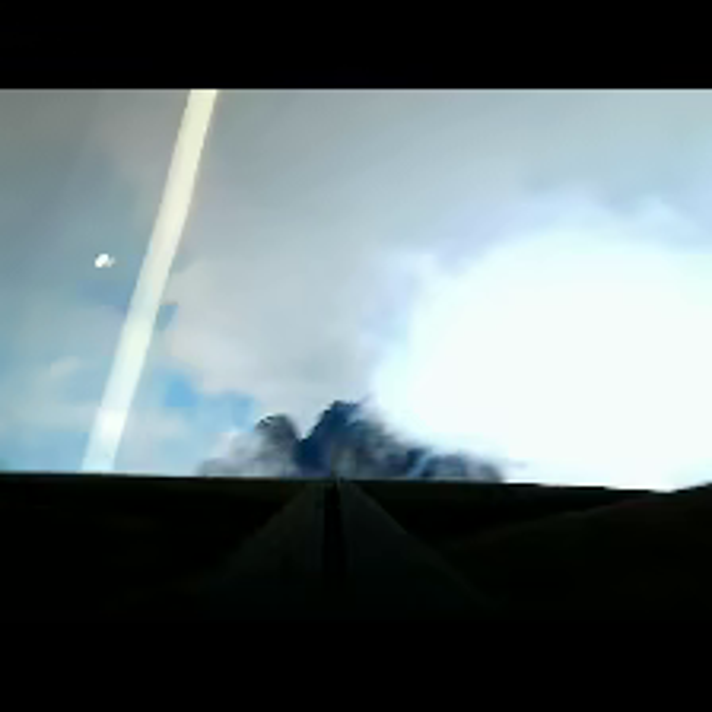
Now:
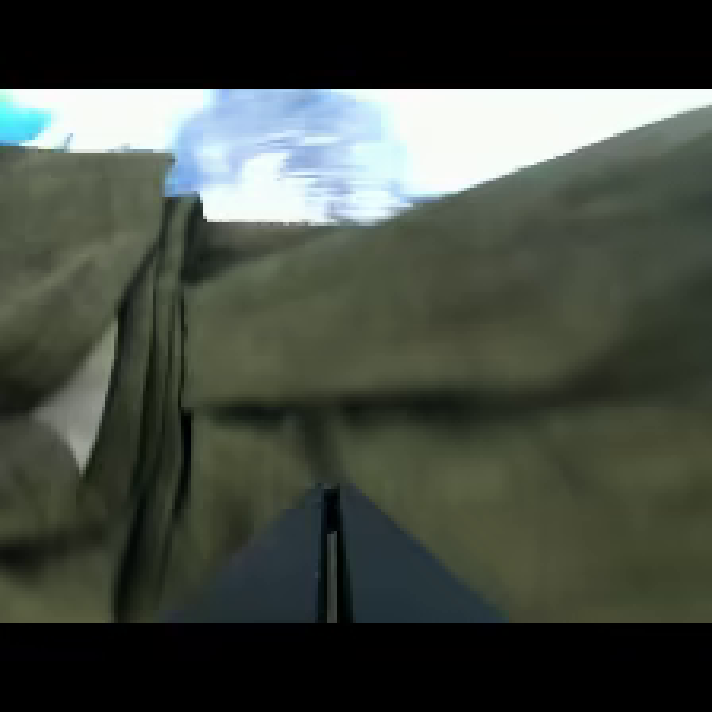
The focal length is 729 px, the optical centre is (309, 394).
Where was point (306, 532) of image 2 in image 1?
on the gripper
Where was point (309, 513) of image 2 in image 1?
on the gripper
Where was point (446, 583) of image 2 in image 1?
on the gripper
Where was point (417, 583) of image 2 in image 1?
on the gripper
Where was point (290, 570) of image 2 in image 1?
on the gripper
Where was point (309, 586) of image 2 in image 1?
on the gripper
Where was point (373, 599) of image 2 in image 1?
on the gripper
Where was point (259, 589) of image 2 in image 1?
on the gripper
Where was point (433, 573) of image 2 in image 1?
on the gripper
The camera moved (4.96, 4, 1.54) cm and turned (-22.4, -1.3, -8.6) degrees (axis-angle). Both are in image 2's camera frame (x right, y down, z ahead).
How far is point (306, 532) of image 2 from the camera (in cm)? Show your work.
In image 1: it moves with the camera, so can't triangulate
Estimated depth ≈ 13.2 cm
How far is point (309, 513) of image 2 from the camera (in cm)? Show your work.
In image 1: it moves with the camera, so can't triangulate
Estimated depth ≈ 14.2 cm
